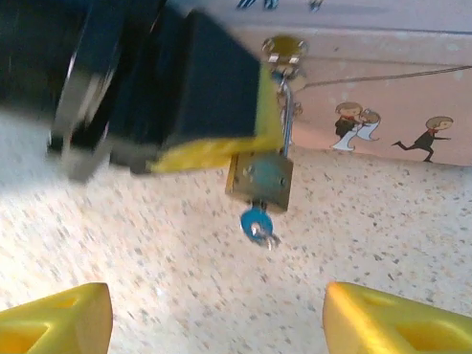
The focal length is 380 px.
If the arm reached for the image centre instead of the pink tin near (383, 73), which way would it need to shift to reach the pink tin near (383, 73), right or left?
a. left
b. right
b

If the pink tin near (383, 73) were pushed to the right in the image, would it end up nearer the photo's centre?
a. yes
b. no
b

